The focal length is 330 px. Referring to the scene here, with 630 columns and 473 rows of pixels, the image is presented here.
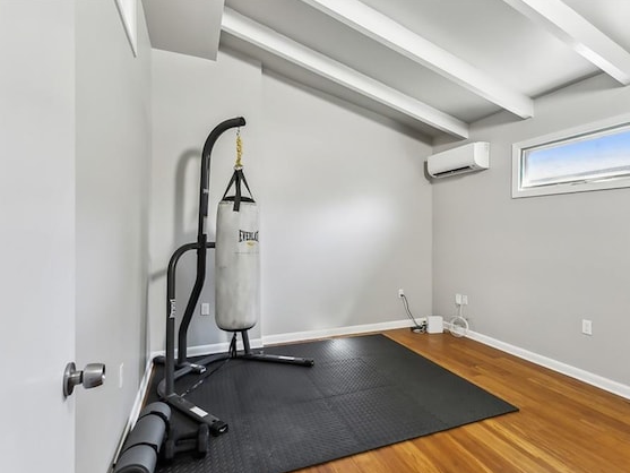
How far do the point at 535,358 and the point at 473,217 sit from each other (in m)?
1.56

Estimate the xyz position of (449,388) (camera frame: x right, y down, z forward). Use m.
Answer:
(1.04, 1.17, 2.50)

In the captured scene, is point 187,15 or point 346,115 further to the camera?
point 346,115

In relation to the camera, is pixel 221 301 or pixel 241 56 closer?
pixel 221 301

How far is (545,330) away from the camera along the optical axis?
2961 mm

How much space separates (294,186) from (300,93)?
1.06 metres

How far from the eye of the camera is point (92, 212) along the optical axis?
1247 millimetres

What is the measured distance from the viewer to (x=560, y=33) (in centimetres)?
208

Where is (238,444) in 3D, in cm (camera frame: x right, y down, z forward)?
(-43, 116, 184)

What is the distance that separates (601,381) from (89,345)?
3.43m

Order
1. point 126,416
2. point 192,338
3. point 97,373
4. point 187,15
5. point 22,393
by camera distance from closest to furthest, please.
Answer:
point 22,393 < point 97,373 < point 126,416 < point 187,15 < point 192,338

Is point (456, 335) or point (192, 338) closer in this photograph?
point (192, 338)

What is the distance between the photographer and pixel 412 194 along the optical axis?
14.0 feet

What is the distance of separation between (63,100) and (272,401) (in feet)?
7.22

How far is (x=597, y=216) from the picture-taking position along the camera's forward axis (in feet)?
8.51

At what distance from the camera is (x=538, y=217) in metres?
3.04

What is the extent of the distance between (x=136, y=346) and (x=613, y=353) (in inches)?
139

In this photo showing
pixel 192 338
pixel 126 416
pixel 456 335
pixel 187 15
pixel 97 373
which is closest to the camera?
pixel 97 373

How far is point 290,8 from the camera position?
2619 millimetres

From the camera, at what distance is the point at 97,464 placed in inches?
52.2

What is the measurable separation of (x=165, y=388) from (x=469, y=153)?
3578 mm

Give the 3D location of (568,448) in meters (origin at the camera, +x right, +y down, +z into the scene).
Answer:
(1.42, 1.19, 1.80)

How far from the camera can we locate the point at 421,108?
3.62 metres
